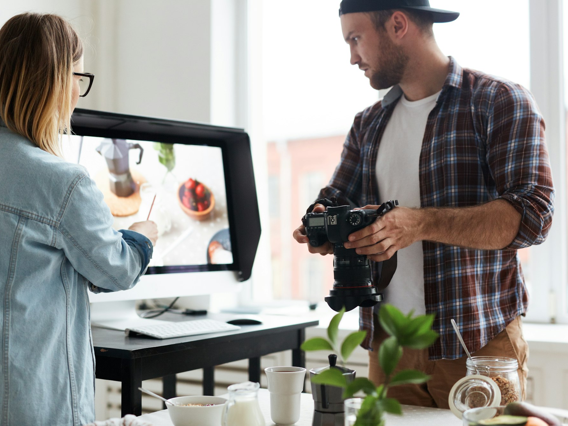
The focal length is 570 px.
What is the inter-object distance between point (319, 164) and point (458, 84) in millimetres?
1998

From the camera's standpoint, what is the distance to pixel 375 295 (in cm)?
110

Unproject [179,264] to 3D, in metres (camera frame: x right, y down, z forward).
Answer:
(-0.31, 0.15, 1.69)

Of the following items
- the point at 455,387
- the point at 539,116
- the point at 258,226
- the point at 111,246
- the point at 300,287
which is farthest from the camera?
the point at 300,287

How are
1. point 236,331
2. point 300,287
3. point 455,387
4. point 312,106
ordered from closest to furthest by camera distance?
point 455,387, point 236,331, point 312,106, point 300,287

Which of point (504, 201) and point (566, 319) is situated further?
point (566, 319)

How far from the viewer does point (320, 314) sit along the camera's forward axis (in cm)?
246

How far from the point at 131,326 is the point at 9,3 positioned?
1.50 meters

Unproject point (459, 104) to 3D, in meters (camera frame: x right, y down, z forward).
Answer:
(0.43, -0.27, 1.41)

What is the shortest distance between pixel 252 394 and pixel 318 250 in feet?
1.50

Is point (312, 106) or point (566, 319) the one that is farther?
point (312, 106)

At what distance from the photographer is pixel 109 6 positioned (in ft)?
8.96

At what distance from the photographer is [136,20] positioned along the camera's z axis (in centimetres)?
269

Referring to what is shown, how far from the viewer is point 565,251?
2.11 metres

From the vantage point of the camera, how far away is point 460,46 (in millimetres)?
2302

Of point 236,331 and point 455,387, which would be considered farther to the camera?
point 236,331

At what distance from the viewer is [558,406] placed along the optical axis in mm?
1813

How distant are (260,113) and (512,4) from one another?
1.18 metres

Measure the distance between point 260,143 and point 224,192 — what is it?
3.19 ft

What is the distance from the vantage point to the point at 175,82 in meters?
2.58

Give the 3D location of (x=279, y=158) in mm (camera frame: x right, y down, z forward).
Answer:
(-23, -281, 2947)

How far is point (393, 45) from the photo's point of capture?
1.50 metres

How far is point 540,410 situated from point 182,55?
2222 millimetres
